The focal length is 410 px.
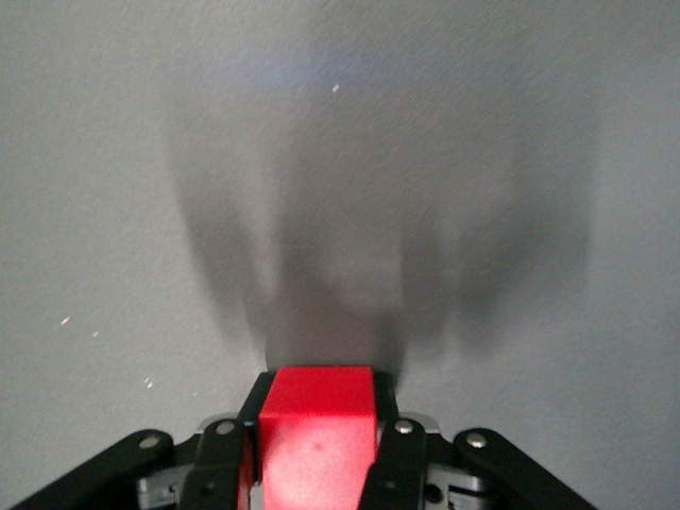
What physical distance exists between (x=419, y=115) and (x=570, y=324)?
0.092 m

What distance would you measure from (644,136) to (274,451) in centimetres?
15.0

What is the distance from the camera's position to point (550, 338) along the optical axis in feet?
0.492

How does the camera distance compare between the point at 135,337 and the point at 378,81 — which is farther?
the point at 135,337

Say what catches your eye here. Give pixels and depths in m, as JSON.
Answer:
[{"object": "block", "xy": [318, 417], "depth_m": 0.117}]

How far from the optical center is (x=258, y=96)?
0.433 feet

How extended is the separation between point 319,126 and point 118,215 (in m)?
0.077

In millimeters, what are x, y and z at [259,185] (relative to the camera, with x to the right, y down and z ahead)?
(-28, -24, 140)

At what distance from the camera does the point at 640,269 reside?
0.465 ft

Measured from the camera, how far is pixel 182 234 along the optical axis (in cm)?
14.5

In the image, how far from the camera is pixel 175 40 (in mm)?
129

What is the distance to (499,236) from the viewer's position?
14.1 cm

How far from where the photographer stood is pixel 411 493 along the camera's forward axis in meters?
0.084

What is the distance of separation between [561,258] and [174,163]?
0.449 feet

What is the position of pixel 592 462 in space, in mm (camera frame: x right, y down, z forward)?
(100, 83, 163)

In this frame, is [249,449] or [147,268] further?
[147,268]

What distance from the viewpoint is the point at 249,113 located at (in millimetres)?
134
